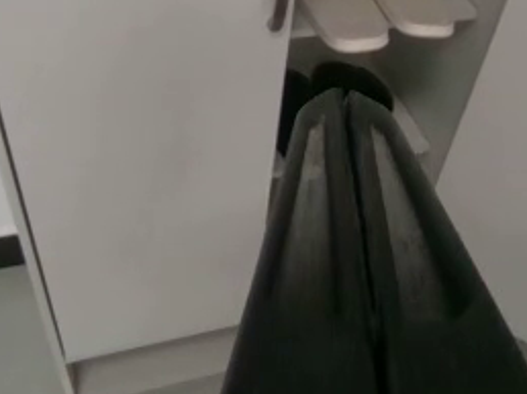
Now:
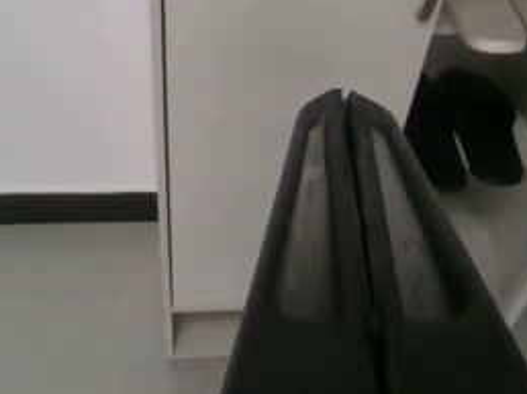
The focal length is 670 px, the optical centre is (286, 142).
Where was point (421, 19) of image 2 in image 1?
[273, 29]
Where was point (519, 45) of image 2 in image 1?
[381, 40]
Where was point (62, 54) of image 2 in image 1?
out of view
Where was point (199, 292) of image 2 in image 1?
[91, 338]
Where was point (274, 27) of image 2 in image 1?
[115, 56]
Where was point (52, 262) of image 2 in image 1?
out of view
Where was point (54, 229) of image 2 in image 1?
out of view
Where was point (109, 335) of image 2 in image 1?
[3, 393]
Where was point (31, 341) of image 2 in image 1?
out of view
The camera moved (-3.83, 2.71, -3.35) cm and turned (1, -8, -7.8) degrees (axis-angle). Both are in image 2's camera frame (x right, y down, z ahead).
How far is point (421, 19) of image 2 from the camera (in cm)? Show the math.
Same point in image 1: (273, 29)
Lens distortion: small
Corrected for the turn = (273, 29) rotated by (-1, 8, 7.8) degrees = (381, 46)
Shift in x = 381 - 421 = -40 px
Pixels from centre = 381 - 286 = 95 px
Depth = (focal length · move right - pixels from centre · move ahead) / shift = (670 · (-3.83) - 95 · (-3.35)) / (-40) = (-2566.1 - (-318.25)) / (-40) = -2247.85 / (-40) = 56.2 cm
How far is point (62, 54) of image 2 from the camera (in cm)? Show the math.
Same point in image 1: out of view, so can't triangulate
Depth by eye ≈ 87.7 cm
